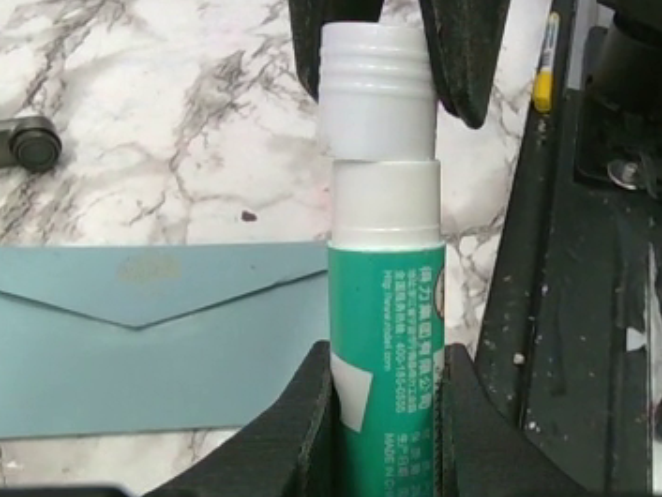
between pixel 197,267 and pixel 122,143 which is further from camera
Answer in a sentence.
Pixel 122,143 lies farther out.
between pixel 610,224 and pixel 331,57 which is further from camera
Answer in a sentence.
Pixel 610,224 lies farther out.
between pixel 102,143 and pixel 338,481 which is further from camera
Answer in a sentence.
Pixel 102,143 lies farther out.
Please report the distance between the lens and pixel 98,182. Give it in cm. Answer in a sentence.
The camera is 43.5 centimetres from pixel 98,182.
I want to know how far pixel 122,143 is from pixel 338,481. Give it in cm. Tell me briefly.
40.8 centimetres or so.
